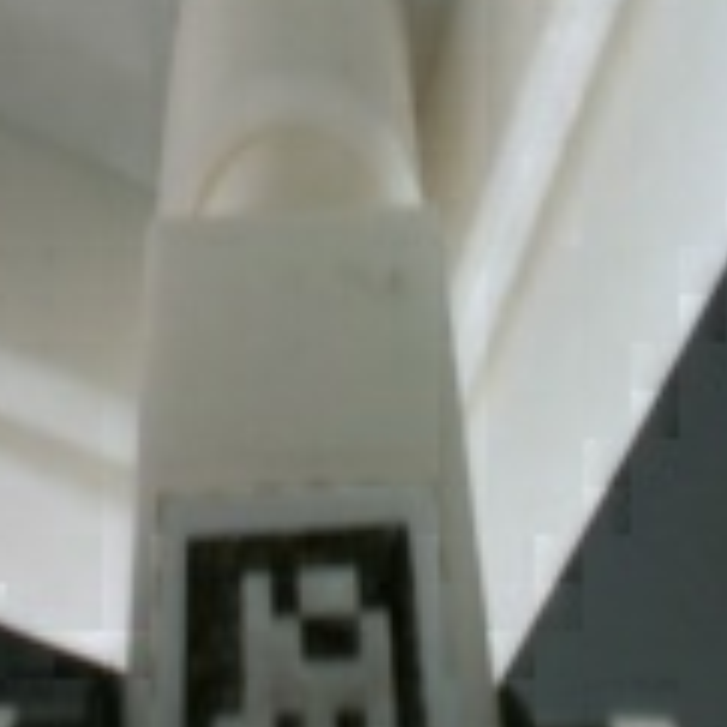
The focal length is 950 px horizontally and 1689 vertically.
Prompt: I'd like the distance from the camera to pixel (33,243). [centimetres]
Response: 12.9 cm

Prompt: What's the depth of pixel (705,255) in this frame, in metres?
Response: 0.121 m

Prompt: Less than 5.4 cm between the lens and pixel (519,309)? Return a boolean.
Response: False

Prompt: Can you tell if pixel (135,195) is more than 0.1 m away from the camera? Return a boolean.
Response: True

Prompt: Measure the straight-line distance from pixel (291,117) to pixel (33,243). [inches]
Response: 1.8 in

